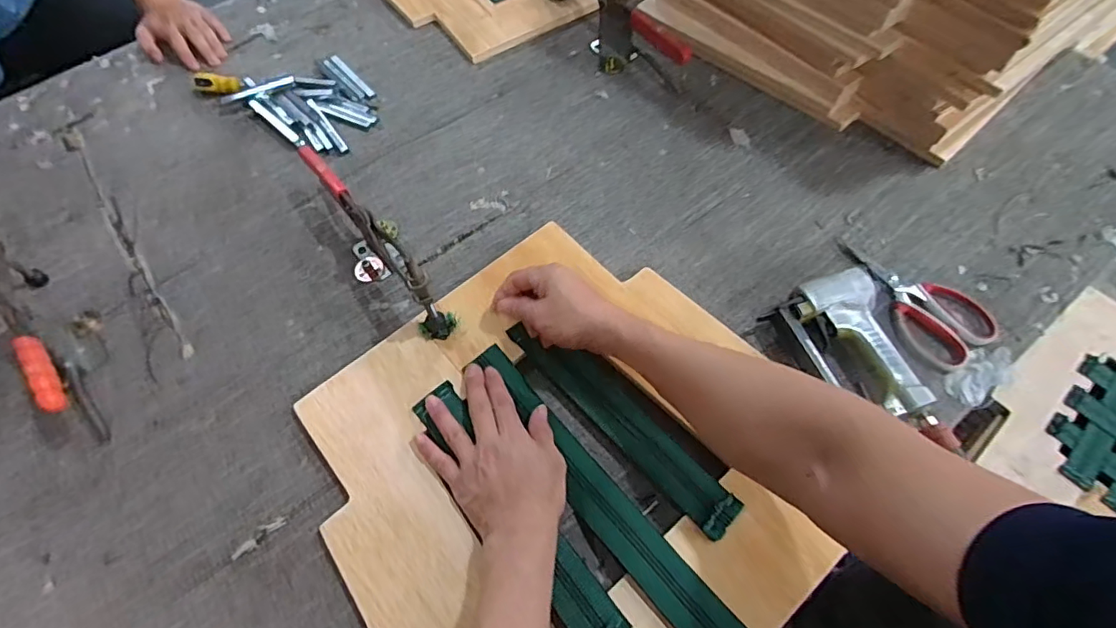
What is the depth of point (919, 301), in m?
0.629
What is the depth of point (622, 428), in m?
0.559
